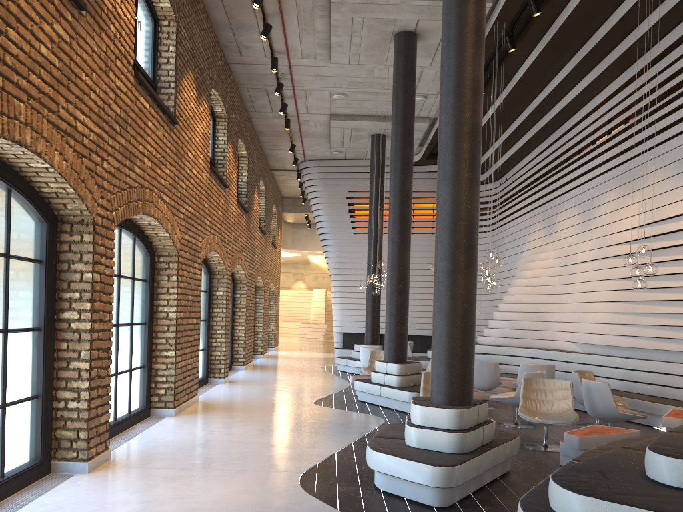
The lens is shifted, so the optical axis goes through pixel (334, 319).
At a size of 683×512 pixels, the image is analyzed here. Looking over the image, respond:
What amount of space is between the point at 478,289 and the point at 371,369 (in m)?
6.63

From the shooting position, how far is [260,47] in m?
10.4

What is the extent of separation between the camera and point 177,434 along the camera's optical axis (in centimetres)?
686

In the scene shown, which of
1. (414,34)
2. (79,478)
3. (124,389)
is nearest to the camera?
(79,478)

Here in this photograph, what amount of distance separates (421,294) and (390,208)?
838cm

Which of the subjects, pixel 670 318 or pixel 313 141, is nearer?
pixel 670 318

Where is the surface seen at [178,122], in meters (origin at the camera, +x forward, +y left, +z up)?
(7.56, 2.01, 2.54)

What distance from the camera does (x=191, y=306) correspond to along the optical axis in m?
8.85

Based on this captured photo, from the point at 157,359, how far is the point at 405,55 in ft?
20.0

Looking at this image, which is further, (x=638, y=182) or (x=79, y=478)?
(x=638, y=182)

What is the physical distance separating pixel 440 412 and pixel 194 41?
21.9ft

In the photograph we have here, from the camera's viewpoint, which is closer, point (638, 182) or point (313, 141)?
point (638, 182)

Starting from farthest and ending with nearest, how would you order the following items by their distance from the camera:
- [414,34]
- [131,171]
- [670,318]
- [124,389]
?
1. [414,34]
2. [670,318]
3. [124,389]
4. [131,171]

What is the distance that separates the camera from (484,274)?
8954mm

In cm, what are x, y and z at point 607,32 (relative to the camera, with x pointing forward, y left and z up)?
(837, -388, 409)

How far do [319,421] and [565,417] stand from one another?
122 inches

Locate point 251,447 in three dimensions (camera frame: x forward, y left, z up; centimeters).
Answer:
(633, 90, -137)

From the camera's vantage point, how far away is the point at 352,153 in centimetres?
1702

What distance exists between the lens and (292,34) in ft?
32.4

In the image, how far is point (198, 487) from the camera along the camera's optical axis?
15.8ft

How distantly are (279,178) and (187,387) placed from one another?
13.1 meters

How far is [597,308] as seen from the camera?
9.88 metres

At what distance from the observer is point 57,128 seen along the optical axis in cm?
442
